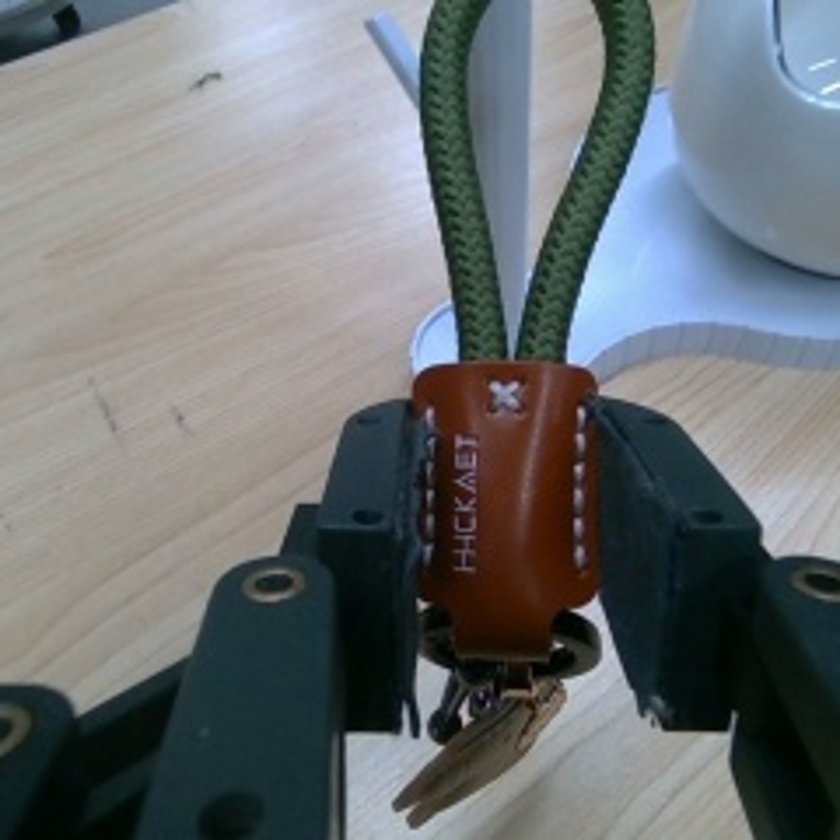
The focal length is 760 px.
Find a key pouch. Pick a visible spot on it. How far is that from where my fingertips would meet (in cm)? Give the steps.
Where the fingertips would meet: pixel (492, 470), depth ≈ 11.4 cm
Key pouch: pixel (505, 519), depth ≈ 9.5 cm
Ahead = object depth − fingertip depth = 9.5 − 11.4 = -1.9 cm
Right of the fingertips ≈ 0.0 cm
Down from the fingertips ≈ 0.5 cm
Distance = √(ahead² + right² + down²) = √((-1.9)² + 0.0² + 0.5²) = 2.0 cm
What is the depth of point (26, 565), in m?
0.229
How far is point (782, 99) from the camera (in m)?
0.206
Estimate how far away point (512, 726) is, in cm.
10.0
